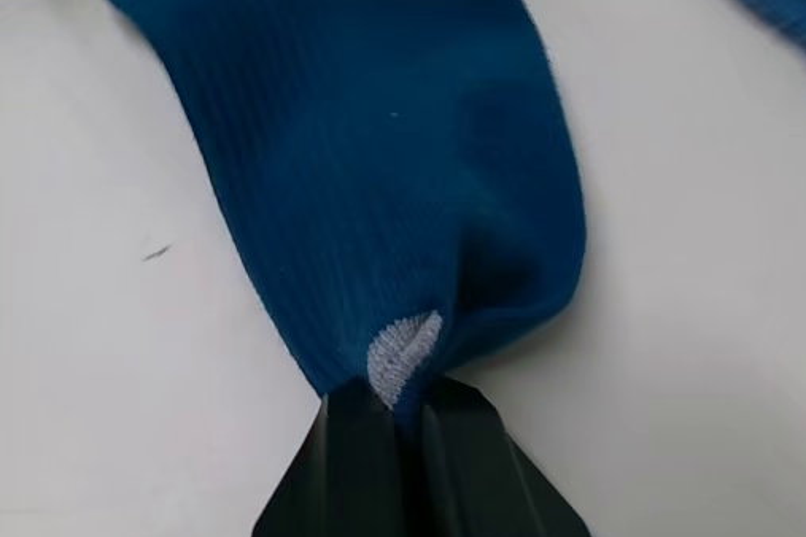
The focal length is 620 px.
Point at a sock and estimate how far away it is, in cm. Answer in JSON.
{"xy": [418, 258], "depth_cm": 9.5}
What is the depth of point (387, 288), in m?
0.094
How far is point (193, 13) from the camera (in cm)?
13.8
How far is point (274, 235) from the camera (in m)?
0.115
